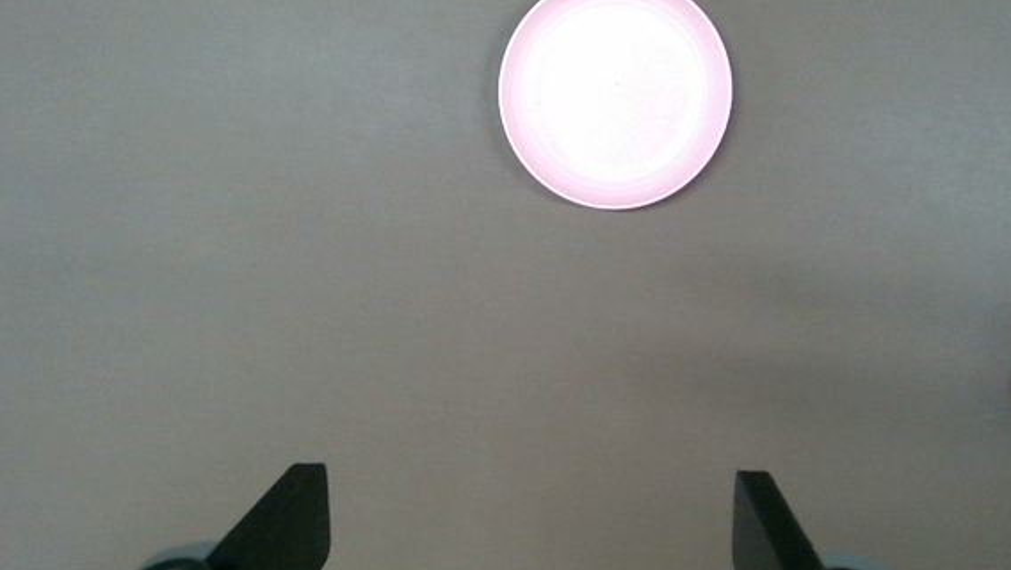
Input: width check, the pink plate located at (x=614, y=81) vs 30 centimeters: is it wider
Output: no
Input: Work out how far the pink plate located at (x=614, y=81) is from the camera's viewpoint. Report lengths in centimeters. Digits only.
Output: 60.1
